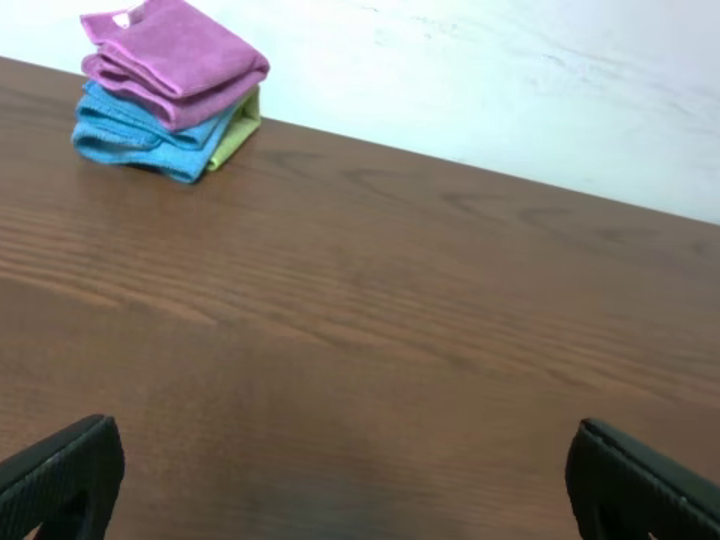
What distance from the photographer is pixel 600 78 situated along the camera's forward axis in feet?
1.96

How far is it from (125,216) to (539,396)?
13.33 inches

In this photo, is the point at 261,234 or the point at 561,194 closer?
the point at 261,234

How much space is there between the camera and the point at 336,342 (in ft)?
1.09

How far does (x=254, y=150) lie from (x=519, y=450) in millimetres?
385

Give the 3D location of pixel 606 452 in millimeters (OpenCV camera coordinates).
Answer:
(42, 31, 84)

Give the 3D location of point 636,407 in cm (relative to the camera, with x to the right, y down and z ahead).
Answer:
(20.2, 10.0, 36.1)

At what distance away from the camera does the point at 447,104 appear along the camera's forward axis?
607 millimetres

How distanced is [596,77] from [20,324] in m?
0.64

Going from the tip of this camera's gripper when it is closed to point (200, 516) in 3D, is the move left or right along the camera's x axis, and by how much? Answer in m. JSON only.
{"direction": "left", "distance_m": 0.070}

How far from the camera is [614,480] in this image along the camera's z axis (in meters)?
0.08

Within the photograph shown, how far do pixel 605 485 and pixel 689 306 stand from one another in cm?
50.1

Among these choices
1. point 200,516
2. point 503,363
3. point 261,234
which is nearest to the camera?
point 200,516

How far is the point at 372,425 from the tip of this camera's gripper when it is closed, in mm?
202

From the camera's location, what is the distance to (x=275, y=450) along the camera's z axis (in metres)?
0.26

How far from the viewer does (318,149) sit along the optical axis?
22.07 inches

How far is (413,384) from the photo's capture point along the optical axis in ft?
1.05

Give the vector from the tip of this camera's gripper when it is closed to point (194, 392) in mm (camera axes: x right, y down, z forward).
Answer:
(-90, 36, 179)

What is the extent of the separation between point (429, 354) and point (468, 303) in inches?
3.06

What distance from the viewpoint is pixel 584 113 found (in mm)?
618

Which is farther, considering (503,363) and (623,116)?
(623,116)

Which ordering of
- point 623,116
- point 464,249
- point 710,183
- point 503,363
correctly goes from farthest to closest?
point 710,183 → point 623,116 → point 464,249 → point 503,363

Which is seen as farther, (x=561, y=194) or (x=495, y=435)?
(x=561, y=194)

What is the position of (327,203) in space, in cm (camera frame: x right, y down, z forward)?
(-3.2, -6.5, 47.3)

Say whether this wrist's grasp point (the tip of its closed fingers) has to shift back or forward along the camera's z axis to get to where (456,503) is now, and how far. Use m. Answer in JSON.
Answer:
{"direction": "forward", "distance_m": 0.168}

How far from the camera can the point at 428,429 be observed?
296mm

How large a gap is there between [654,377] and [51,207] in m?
0.49
